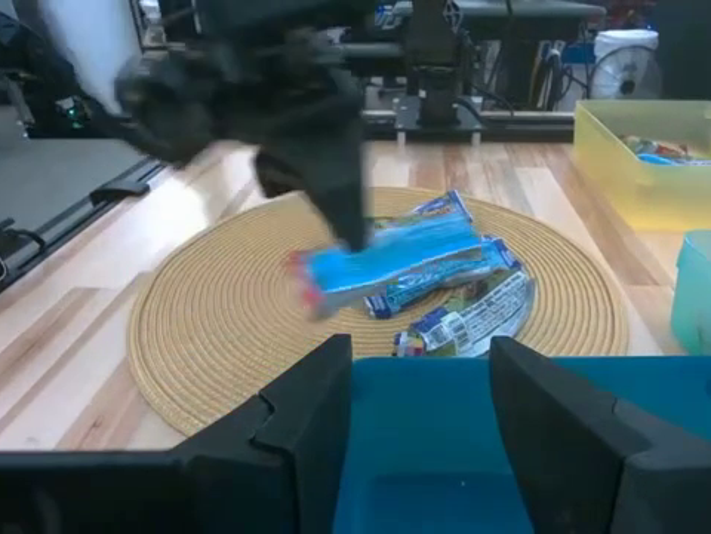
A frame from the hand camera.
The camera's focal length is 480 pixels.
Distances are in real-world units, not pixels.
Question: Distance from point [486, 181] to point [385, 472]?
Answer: approximately 41.3 centimetres

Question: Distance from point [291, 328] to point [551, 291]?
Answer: approximately 19.9 centimetres

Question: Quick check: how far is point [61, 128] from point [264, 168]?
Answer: approximately 66.3 centimetres

